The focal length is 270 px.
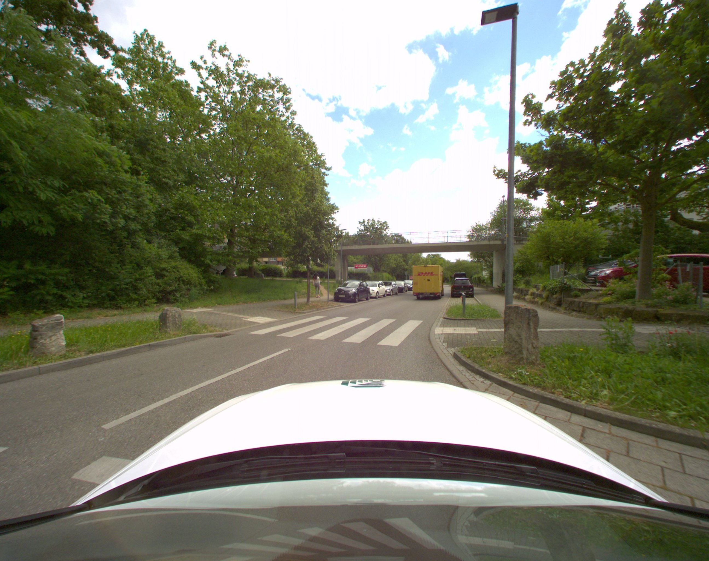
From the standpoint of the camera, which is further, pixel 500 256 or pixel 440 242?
pixel 440 242

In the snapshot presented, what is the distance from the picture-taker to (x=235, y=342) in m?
6.34

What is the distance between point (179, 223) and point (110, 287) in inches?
179

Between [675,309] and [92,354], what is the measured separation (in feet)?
42.5

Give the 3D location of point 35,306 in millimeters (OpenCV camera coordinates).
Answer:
(-10250, 877, 8407)

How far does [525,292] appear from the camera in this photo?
17360 mm

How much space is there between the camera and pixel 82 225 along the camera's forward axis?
331 inches

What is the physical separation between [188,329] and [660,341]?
9.66 meters

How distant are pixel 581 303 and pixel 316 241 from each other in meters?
11.3

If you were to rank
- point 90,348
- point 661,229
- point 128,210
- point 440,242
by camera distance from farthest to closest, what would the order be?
1. point 440,242
2. point 661,229
3. point 128,210
4. point 90,348

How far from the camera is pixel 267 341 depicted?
6567 mm

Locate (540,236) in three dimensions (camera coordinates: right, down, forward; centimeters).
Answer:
(1208, -278, 1769)

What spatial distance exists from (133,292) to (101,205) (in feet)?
11.9

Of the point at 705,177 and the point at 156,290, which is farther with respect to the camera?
the point at 156,290

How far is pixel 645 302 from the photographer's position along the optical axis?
738cm

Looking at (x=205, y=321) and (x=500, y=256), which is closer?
(x=205, y=321)

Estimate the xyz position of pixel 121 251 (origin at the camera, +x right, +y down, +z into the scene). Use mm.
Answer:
(-10287, -1172, 11490)

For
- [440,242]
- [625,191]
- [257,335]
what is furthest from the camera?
[440,242]

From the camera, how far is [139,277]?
10649 mm

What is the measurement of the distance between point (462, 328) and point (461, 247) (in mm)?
23162

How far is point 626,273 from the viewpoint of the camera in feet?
34.1

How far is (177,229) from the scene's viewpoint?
12421 millimetres

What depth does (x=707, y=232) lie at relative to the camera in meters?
20.0
